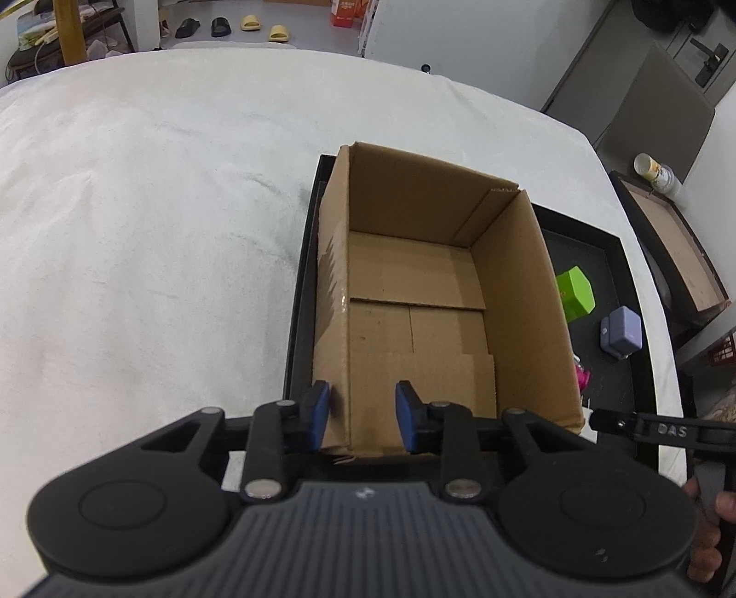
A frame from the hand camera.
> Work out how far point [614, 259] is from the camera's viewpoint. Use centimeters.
38.3 cm
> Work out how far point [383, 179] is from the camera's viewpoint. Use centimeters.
24.8 cm
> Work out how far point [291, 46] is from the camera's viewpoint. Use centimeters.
134.7 cm
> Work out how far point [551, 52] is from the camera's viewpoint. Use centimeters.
108.3 cm
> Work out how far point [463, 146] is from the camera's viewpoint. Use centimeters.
43.7 cm
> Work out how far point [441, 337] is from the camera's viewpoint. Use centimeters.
27.6 cm
